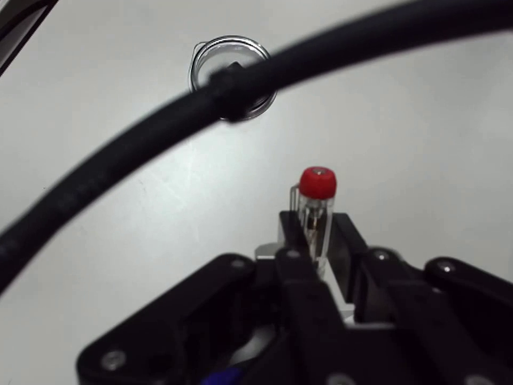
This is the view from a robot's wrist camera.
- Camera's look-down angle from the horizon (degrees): 74
